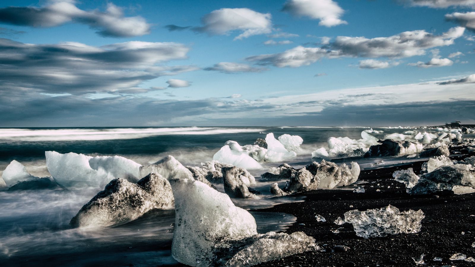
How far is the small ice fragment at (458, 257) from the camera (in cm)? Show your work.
Edges: (449, 257), (466, 257)
Real size ≈ 14.1 cm
Size in the image = 466 − 449 = 17 px
Focal length ≈ 300 px
Depth = focal length × real size ÷ size in the image = 300 × 14.1 ÷ 17 = 248.8 cm
